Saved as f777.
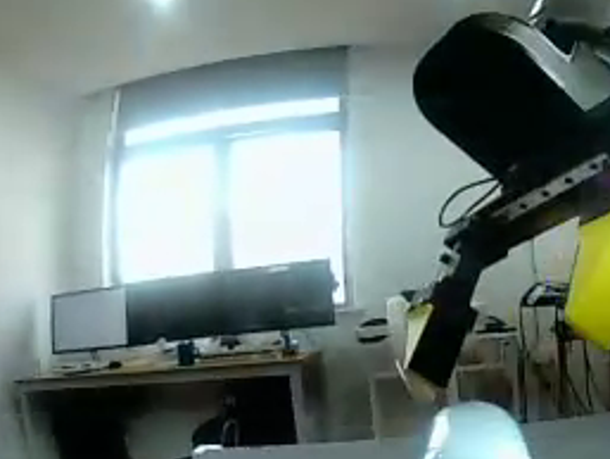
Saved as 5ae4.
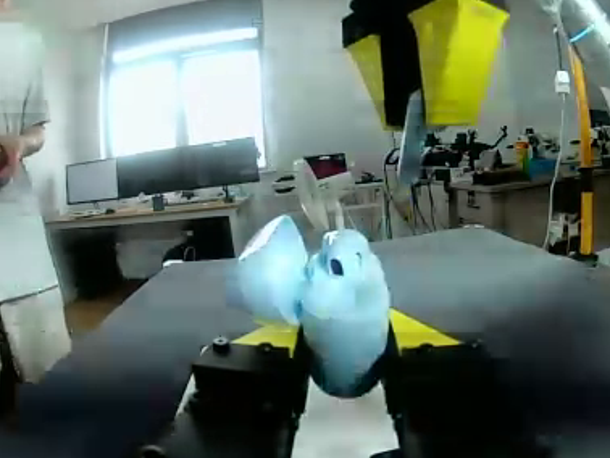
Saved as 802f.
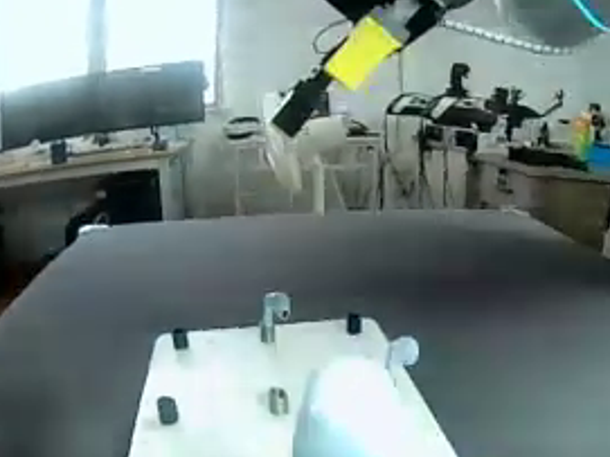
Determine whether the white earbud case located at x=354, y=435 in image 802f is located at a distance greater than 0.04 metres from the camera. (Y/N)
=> Y.
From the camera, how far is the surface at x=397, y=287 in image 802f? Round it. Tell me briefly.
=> Approximately 0.4 metres.
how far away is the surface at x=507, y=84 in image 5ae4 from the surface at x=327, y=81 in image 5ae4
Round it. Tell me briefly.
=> It comes to 1.7 metres.
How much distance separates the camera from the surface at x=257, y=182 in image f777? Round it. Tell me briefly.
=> About 3.0 metres.
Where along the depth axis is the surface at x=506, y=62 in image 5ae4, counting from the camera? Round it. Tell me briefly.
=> 2.5 metres from the camera.
